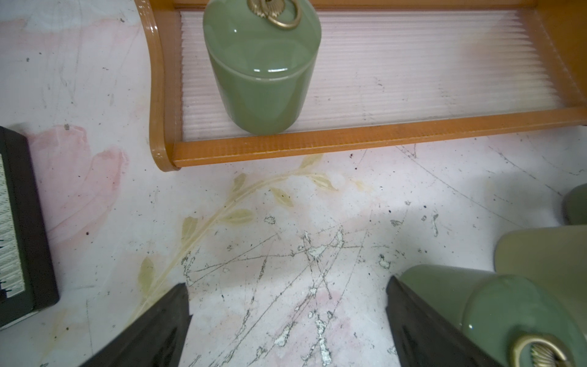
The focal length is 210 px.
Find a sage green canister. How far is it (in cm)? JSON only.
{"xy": [261, 36], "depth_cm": 11.6}
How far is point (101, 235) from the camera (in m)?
0.171
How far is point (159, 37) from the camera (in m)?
0.168
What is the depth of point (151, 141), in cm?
15.6
